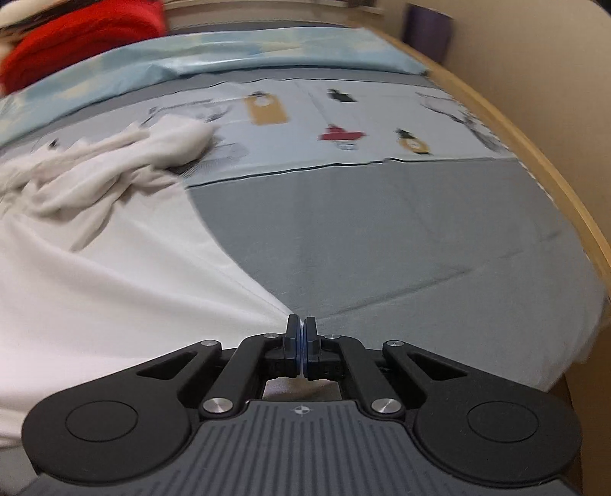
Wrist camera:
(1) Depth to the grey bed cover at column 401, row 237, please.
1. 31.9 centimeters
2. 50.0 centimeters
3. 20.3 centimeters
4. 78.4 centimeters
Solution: 1. 31.9 centimeters
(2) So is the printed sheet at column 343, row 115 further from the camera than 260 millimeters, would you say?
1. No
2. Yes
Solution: 2. Yes
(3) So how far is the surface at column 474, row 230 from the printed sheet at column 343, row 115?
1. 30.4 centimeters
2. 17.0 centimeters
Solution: 1. 30.4 centimeters
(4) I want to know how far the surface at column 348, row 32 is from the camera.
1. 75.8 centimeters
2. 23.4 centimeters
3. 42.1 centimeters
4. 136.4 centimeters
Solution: 1. 75.8 centimeters
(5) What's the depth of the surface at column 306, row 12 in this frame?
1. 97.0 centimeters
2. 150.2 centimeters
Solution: 1. 97.0 centimeters
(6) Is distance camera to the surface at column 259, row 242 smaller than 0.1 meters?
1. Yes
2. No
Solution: 2. No
